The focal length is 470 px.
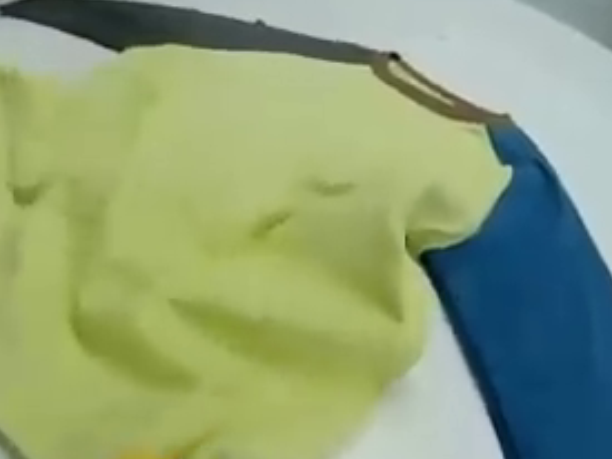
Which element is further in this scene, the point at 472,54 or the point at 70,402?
the point at 472,54

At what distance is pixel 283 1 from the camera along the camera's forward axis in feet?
1.80

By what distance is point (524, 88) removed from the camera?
472 mm

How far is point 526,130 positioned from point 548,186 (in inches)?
3.69

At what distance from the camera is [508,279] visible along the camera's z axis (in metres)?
0.24

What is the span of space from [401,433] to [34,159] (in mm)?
229

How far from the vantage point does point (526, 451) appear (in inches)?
6.67

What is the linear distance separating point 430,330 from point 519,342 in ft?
0.16

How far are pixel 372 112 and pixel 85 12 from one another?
0.36m

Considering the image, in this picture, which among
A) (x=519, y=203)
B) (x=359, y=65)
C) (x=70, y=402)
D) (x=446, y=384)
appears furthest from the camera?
(x=359, y=65)

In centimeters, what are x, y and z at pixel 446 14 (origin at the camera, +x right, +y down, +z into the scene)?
(22.7, -31.5, 63.9)

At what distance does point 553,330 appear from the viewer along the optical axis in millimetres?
220

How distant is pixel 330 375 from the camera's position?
0.542 feet

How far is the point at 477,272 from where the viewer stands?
0.24 meters

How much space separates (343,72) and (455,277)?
0.22m

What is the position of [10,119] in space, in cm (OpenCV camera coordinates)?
(-17.8, -7.2, 24.4)

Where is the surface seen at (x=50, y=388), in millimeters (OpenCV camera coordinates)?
(-85, 55, 137)

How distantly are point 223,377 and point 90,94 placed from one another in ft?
0.67

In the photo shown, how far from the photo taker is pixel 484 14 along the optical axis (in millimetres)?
711

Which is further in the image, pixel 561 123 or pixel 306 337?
pixel 561 123

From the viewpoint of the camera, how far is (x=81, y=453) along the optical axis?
0.12m

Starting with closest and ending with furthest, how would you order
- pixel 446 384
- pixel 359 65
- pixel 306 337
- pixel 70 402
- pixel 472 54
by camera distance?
pixel 70 402, pixel 306 337, pixel 446 384, pixel 359 65, pixel 472 54
